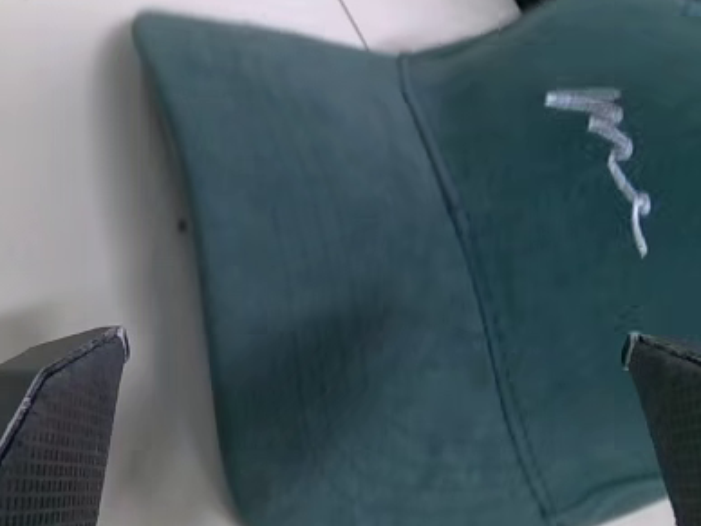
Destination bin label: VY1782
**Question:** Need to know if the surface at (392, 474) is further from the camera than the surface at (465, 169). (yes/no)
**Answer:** No.

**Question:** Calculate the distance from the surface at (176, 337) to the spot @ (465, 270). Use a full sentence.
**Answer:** The straight-line distance between the surface at (176, 337) and the spot @ (465, 270) is 3.3 inches.

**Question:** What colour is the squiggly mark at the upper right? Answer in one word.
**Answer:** White

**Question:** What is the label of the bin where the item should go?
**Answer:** The label is VY1782.

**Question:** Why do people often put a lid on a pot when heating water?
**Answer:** A lid keeps the heat in so the water boils faster.

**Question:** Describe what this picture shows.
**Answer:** A dark green, seamed piece of fabric with a pale squiggle on it lies on a whitish surface, with two dark gripper fingers at the lower left and right edges.

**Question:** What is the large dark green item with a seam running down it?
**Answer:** It looks like a piece of fabric, possibly a garment or a cloth cover.

